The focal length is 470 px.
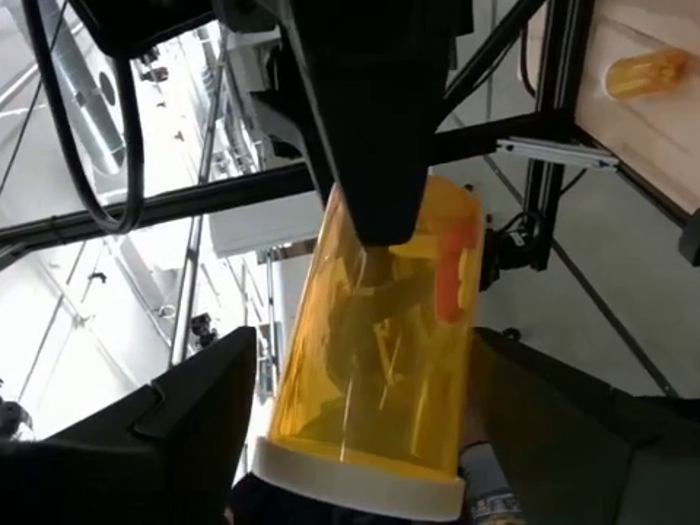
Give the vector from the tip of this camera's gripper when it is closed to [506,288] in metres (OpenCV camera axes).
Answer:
(1.111, 0.165, 3.355)

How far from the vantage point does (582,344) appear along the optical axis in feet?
8.29

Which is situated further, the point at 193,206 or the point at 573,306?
the point at 573,306

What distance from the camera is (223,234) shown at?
4.33m

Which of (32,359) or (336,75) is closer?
(336,75)

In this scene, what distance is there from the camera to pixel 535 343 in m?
3.13

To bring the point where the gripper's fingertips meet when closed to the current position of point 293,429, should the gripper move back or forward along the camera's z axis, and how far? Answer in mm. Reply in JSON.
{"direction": "back", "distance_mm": 19}

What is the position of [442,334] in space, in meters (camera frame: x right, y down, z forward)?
(0.018, 0.014, 0.096)

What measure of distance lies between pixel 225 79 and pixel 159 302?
8.410 feet

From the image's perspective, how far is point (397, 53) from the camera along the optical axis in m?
0.09

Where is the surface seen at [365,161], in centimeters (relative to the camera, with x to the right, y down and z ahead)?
(0.3, -2.0, 9.6)

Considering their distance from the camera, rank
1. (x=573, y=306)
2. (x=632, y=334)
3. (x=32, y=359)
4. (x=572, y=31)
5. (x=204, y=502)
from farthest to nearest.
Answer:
(x=32, y=359)
(x=573, y=306)
(x=632, y=334)
(x=572, y=31)
(x=204, y=502)

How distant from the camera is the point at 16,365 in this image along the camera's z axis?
2770 mm

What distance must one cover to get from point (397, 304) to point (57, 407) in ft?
12.22

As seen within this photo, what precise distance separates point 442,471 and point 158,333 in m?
5.09

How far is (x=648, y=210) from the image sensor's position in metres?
0.57

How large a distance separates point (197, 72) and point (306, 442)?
5.65m

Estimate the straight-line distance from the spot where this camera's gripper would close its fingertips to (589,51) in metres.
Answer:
0.65

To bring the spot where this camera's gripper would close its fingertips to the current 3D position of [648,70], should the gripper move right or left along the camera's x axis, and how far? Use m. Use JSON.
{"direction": "right", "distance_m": 0.289}

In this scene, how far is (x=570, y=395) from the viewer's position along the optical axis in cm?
7.3

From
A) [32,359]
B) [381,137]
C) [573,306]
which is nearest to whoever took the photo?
[381,137]

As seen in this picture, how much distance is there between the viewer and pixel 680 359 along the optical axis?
181.4cm

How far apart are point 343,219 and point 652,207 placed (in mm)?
569

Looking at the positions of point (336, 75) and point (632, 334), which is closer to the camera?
point (336, 75)

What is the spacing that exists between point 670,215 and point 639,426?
563 millimetres

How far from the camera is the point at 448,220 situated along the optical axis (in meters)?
0.10

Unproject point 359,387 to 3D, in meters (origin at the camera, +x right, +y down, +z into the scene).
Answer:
(0.002, 0.024, 0.091)
